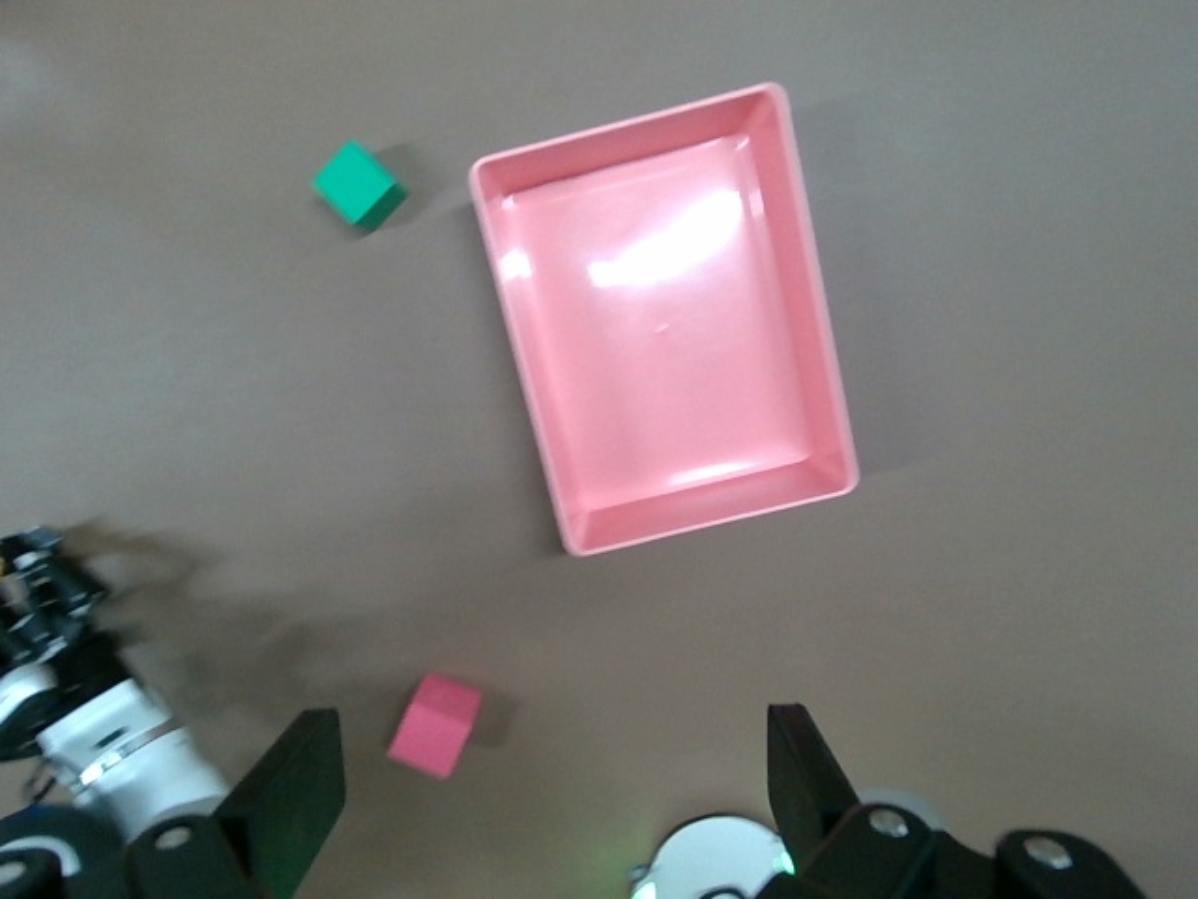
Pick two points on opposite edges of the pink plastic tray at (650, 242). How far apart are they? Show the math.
Physical span ~ 32.8 cm
Edges: (623, 122), (723, 522)
Apparent span = sqrt((723 - 623)**2 + (522 - 122)**2) = 412 px
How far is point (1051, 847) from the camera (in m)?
0.095
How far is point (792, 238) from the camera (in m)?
0.584
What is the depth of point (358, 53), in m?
0.619
